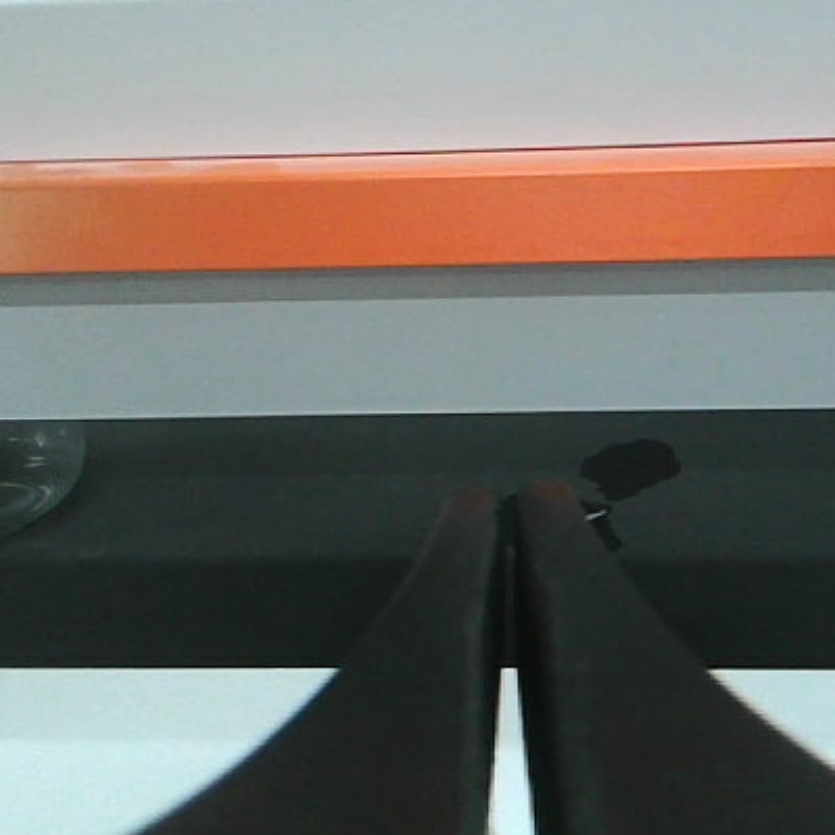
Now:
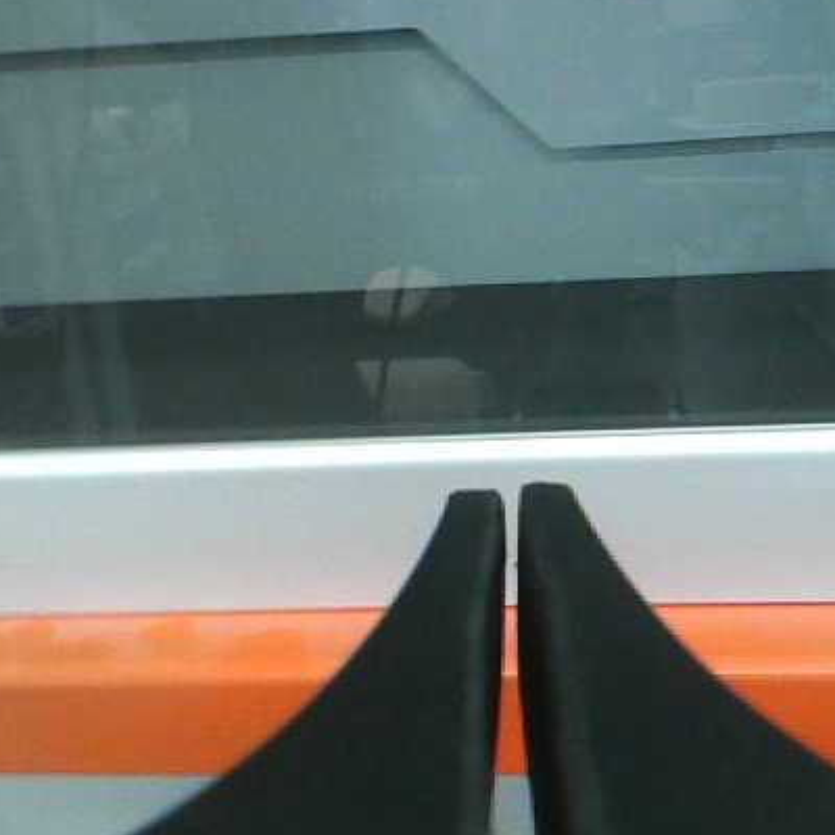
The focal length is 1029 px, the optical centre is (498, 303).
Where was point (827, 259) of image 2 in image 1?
hidden
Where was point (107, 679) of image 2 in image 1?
[89, 183]
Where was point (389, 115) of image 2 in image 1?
hidden
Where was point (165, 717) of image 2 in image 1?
[144, 223]
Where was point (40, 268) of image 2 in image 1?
hidden
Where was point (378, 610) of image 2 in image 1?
[352, 156]
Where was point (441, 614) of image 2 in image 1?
on the gripper
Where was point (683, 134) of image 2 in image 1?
hidden
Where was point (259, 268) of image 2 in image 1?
hidden
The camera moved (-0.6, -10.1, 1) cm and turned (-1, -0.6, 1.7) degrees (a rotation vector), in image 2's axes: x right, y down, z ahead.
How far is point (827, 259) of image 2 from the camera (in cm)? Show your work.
In image 1: hidden, so can't triangulate
Estimated depth ≈ 95.1 cm
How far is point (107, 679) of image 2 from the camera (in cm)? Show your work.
In image 1: (89, 183)
Lens distortion: small
Corrected for the turn = (89, 183) rotated by (1, 0.6, -1.7) degrees = (97, 177)
Shift in y = 177 - 679 = -502 px
Pixels from centre = 177 - 303 = -126 px
Depth = (focal length * move down - pixels from centre * move ahead) / shift = (1029 * (-10.1) - (-126) * 1) / (-502) = (-10392.9 - (-126)) / (-502) = -10266.9 / (-502) = 20.5 cm
